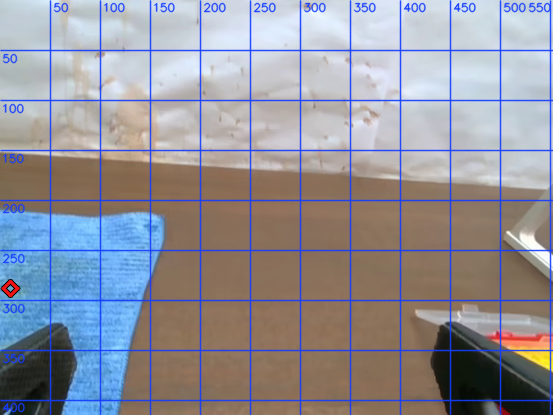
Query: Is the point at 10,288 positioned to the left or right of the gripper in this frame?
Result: left
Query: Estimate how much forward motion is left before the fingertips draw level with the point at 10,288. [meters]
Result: 0.182 m
